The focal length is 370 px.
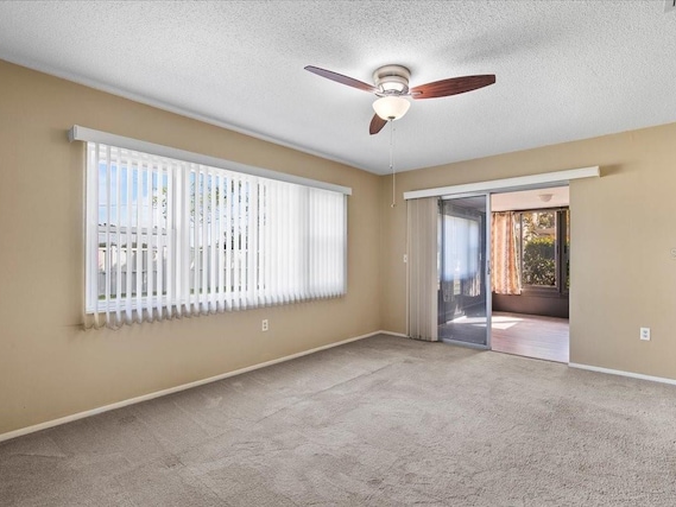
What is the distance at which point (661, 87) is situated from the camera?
8.81 ft

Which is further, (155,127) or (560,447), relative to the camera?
(155,127)

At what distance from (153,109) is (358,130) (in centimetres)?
184

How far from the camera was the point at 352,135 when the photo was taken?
391 centimetres

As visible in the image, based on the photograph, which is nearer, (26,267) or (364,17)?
(364,17)

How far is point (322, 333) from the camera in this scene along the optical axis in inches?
186

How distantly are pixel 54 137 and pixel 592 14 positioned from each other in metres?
3.49

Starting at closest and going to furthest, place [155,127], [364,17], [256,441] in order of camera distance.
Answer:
[364,17] < [256,441] < [155,127]

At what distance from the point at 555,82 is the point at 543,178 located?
1.65 metres

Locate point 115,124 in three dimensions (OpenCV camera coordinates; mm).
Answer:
(-1749, -1022, 2989)

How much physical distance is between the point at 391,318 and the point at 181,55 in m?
4.32

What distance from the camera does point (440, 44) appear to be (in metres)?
2.21

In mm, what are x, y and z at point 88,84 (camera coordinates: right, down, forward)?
(-1864, -1263, 2843)

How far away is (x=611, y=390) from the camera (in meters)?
3.24

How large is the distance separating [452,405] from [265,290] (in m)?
2.14

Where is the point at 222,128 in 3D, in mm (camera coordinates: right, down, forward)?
(-1129, -1228, 3690)

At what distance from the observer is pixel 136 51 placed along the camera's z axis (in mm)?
2378

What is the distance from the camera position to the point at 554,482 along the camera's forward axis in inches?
76.5

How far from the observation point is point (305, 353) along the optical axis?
449cm

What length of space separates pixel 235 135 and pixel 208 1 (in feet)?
6.32

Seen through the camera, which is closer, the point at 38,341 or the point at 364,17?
the point at 364,17

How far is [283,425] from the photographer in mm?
2642

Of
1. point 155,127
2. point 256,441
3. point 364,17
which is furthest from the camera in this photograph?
point 155,127
